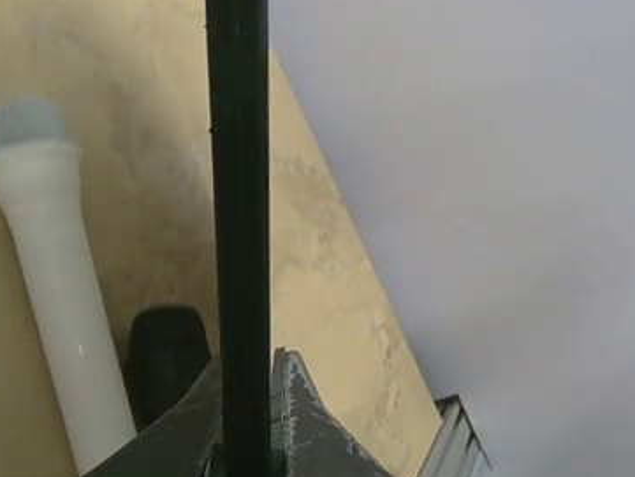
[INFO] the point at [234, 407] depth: 8.4 cm
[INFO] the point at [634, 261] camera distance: 67.4 cm
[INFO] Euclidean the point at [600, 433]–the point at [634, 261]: 19.8 cm
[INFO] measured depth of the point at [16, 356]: 33.1 cm
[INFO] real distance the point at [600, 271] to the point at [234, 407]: 67.3 cm
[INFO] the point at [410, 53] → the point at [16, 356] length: 51.3 cm
